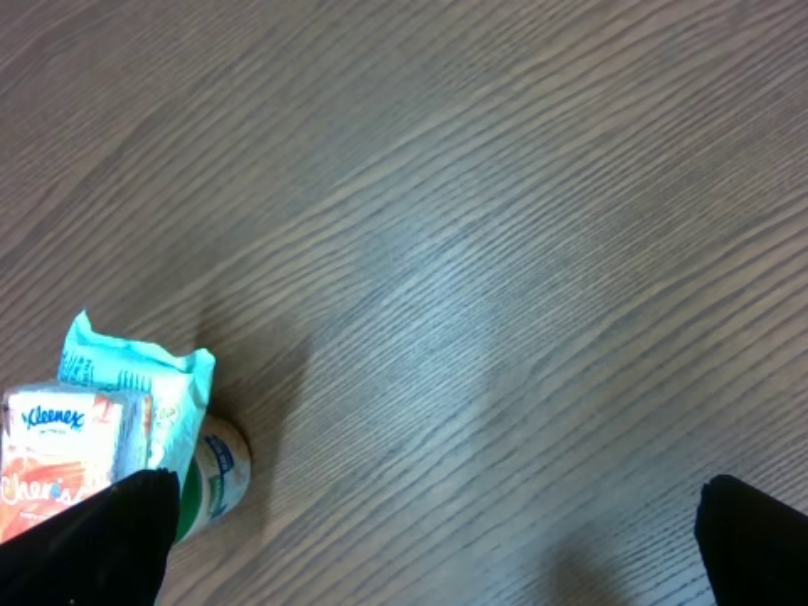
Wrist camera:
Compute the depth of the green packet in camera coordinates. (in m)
0.25 meters.

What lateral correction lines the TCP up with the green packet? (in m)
0.15 meters to the left.

